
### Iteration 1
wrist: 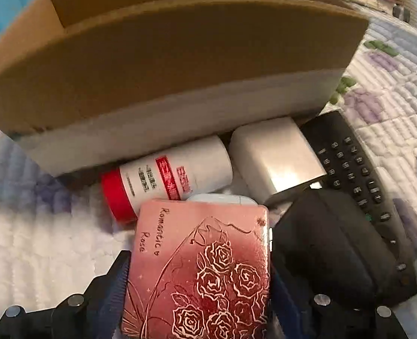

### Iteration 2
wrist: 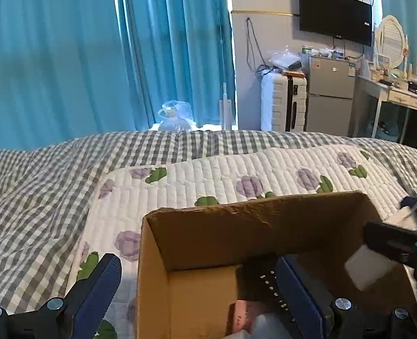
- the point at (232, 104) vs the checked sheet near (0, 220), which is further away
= point at (232, 104)
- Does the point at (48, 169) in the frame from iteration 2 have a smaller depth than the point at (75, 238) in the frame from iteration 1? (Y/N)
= N
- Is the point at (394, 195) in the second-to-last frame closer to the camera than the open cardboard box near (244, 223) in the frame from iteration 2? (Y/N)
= Y
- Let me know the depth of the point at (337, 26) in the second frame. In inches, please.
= 57.6
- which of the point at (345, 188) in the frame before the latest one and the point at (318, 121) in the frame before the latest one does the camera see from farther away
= point at (318, 121) in the frame before the latest one
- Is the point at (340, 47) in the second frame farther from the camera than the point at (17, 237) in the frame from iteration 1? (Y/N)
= Y
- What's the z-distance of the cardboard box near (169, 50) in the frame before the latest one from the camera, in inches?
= 3.3
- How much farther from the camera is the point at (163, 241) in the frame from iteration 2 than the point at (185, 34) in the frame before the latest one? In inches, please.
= 4.4
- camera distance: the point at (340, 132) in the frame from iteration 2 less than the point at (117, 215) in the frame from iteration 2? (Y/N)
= N
